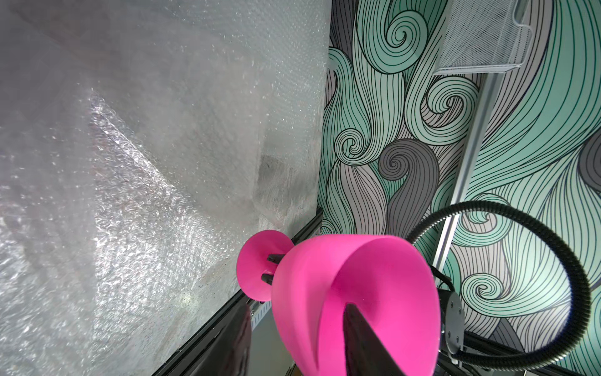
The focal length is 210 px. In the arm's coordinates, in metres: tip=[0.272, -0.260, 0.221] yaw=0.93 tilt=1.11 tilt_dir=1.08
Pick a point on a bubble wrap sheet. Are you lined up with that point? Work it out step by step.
Bubble wrap sheet: at (161, 101)
Where the gripper would land if lowered straight down: (84, 215)
Error right in the image: about 0.084 m
Error up in the image: about 0.090 m
Image right, in the arm's axes = (cos(yaw), sin(yaw)) = (cos(0.93), sin(0.93)) = (0.598, 0.802)
Image up, in the arm's axes = (-sin(yaw), cos(yaw)) = (-0.802, 0.598)
Move = error right * image right + error up * image up = 0.084 * (0.598, 0.802) + 0.090 * (-0.802, 0.598) = (-0.022, 0.121) m
Goal = tip + move = (0.272, -0.260) + (-0.022, 0.121) = (0.250, -0.139) m
Distance to move = sqrt((-0.022)^2 + 0.121^2) = 0.123 m
Lined up (within 0.02 m)? 0.123 >= 0.02, so no
